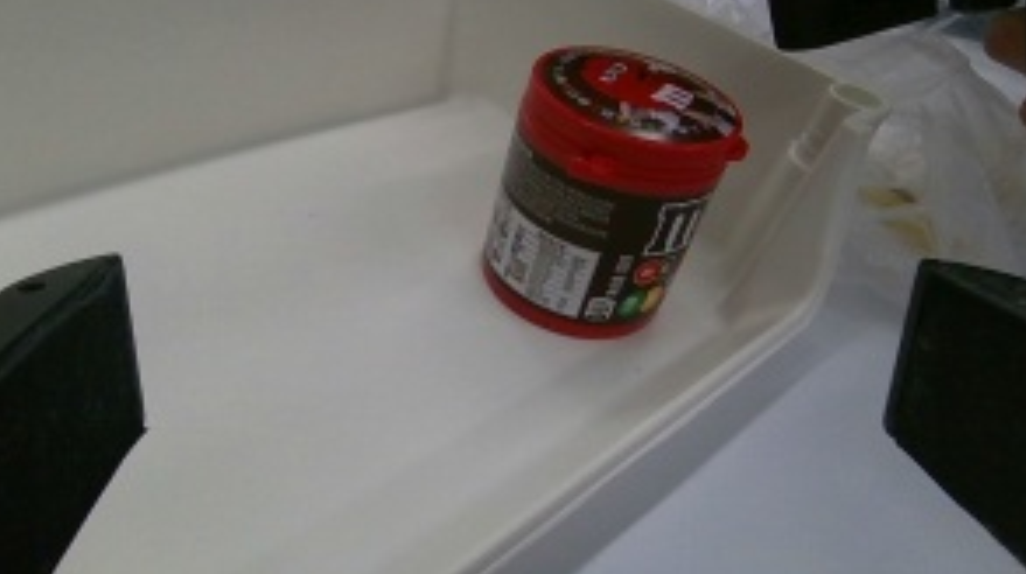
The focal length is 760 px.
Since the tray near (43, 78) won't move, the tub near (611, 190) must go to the left in the image to meet it.
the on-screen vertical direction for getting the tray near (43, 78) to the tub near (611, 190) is down
